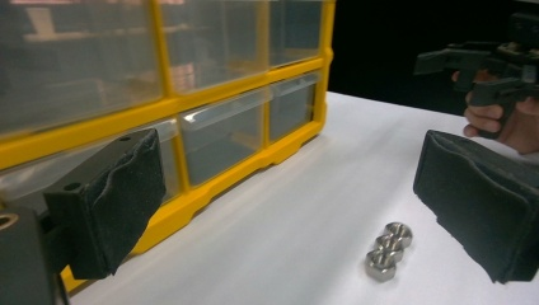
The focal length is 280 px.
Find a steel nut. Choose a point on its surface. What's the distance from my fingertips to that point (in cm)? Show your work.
Where the fingertips would meet: at (294, 168), depth ≈ 11.2 cm
Steel nut: at (380, 267), depth ≈ 21.1 cm
Ahead = object depth - fingertip depth = 21.1 - 11.2 = 9.9 cm
Right of the fingertips ≈ 7.6 cm
Down from the fingertips ≈ 8.3 cm
Total distance = √(ahead² + right² + down²) = √(9.9² + 7.6² + 8.3²) = 15.0 cm
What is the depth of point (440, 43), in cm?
59.0
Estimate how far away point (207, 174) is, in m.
0.277
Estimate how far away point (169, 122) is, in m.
0.216
